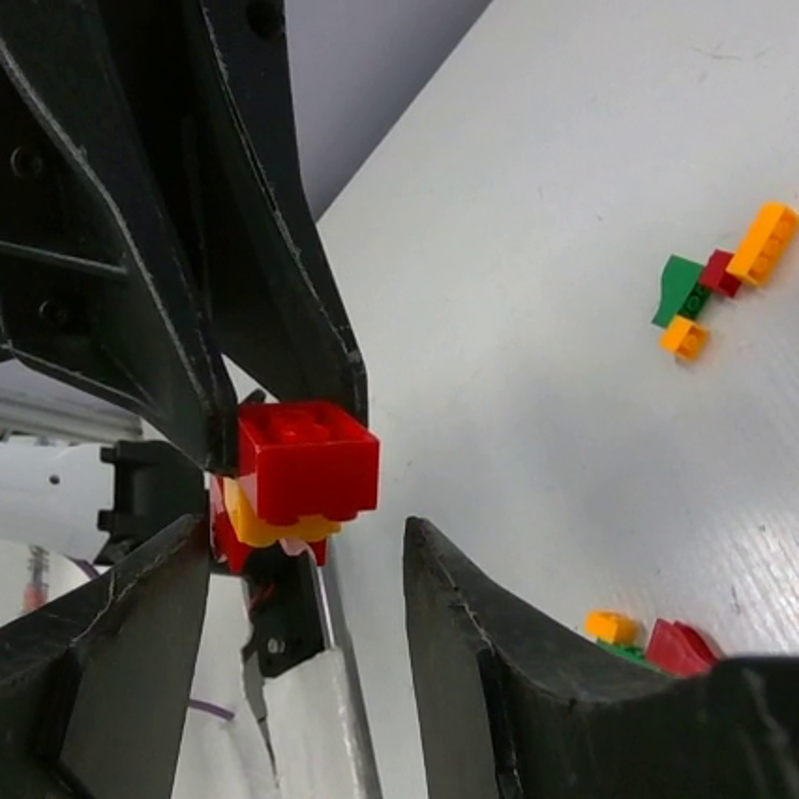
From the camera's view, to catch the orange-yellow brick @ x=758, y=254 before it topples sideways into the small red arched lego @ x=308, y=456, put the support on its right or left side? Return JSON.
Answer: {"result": "left"}
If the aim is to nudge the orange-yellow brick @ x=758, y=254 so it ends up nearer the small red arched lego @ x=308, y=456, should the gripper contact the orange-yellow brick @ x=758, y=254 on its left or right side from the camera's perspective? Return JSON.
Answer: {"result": "right"}
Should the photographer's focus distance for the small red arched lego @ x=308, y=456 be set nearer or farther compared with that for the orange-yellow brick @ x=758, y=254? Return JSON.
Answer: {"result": "nearer"}
